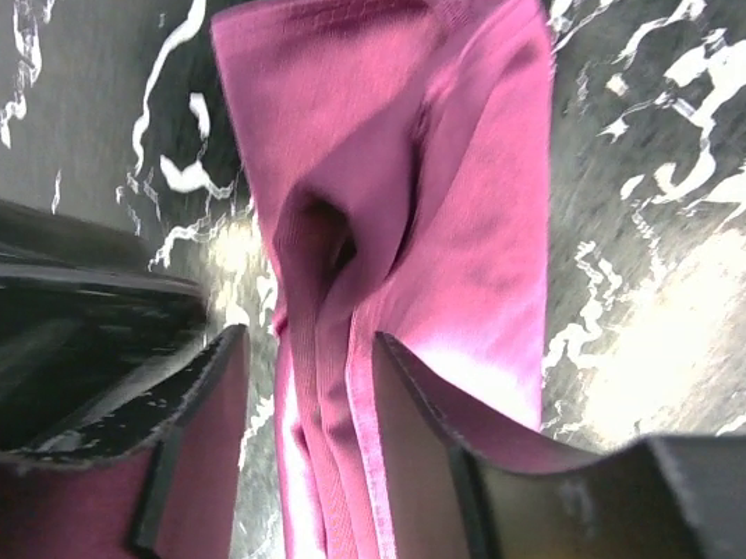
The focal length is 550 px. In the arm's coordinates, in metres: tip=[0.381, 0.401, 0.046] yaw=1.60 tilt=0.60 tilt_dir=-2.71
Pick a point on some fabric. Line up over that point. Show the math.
Fabric: pixel (391, 105)
Where the gripper would land: (309, 335)
Error right in the image ≈ 0.019 m
Error up in the image ≈ 0.061 m
Image right, in the arm's axes = (cos(yaw), sin(yaw)) = (cos(1.60), sin(1.60)) = (-0.029, 1.000)
Image up, in the arm's axes = (-sin(yaw), cos(yaw)) = (-1.000, -0.029)
Move = error right × image right + error up × image up = 0.019 × (-0.029, 1.000) + 0.061 × (-1.000, -0.029) = (-0.062, 0.017) m
Goal = tip + move = (0.381, 0.401) + (-0.062, 0.017) = (0.319, 0.418) m
Length of the move = √((-0.062)² + 0.017²) = 0.064 m
Lined up to begin with (within 0.02 m)? 0.064 ≥ 0.02, so no
